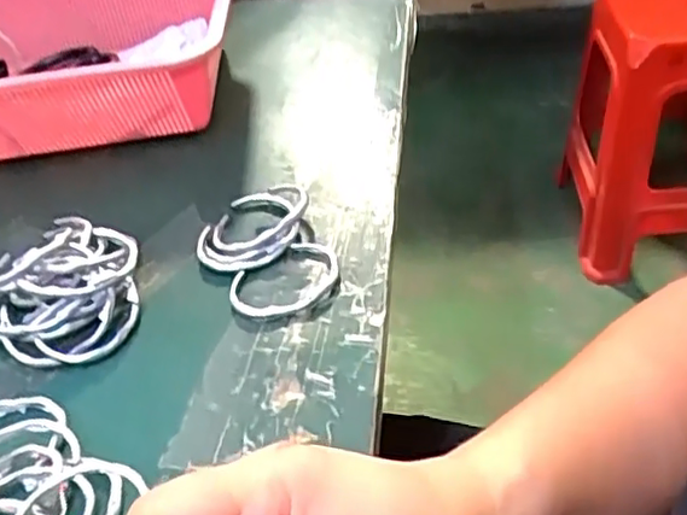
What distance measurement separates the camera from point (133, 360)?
42.3 centimetres

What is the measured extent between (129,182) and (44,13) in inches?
10.31

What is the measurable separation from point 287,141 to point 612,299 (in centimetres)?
95.6

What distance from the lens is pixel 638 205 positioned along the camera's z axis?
1290 millimetres

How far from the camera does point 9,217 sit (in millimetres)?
542

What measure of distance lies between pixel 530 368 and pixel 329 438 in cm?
102.1

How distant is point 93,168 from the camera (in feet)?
1.863

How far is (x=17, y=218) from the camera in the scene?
0.539 meters

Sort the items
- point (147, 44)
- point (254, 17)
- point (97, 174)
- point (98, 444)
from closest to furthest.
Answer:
point (98, 444), point (97, 174), point (147, 44), point (254, 17)

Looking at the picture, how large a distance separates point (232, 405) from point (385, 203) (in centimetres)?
18.4

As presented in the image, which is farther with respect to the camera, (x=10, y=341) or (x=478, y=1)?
(x=478, y=1)

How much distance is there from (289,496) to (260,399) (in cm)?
18.4

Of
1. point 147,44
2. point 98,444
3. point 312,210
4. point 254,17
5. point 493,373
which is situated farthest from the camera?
point 493,373

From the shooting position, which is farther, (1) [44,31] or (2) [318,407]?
(1) [44,31]

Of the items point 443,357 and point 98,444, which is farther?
point 443,357

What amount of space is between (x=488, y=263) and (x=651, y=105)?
1.461ft

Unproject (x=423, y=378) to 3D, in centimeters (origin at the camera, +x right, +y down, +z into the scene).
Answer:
(14.7, 21.9, 131.4)

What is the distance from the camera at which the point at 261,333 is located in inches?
16.61

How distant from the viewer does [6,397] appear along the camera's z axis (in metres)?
0.413

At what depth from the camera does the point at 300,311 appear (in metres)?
0.427

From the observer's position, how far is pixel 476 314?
4.325ft

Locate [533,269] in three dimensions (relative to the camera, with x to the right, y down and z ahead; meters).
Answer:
(0.400, 0.026, 1.495)

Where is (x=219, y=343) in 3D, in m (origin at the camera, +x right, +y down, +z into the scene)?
(-0.069, 0.049, 0.425)
